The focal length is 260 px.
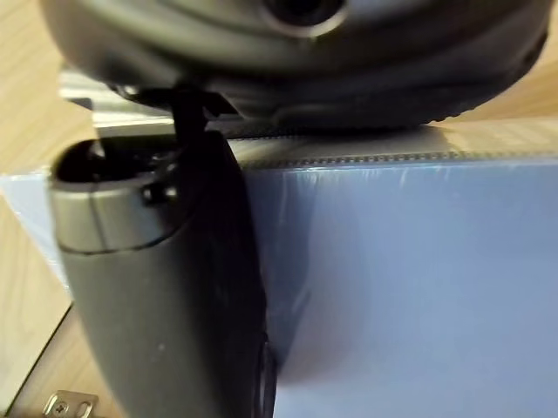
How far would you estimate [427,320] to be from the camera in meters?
0.096

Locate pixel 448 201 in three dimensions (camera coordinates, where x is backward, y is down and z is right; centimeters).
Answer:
(-7.5, -0.4, 4.7)

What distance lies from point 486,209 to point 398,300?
0.040 m

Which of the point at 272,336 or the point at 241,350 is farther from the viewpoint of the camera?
the point at 272,336

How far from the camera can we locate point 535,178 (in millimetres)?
71

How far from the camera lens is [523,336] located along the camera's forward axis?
9.4cm

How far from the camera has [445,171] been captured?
7.1 centimetres

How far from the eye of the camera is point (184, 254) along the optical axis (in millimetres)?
51

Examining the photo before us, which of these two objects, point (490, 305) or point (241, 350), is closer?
point (241, 350)

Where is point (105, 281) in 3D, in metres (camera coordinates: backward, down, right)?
(-0.053, 0.013, -0.036)

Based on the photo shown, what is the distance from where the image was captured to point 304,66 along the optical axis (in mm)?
45

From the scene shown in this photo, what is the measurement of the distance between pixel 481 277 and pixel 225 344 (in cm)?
8.2

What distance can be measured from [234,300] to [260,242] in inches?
0.80

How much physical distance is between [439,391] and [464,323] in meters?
0.039

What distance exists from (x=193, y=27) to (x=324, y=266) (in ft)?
0.224

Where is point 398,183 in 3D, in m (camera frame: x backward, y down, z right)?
(-0.072, -0.009, 0.031)

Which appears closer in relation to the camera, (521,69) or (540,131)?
(521,69)

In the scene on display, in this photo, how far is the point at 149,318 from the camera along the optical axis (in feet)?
0.177

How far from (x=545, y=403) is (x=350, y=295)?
10.1 cm

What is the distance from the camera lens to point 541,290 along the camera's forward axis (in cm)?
8.4

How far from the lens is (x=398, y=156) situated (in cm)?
7.2
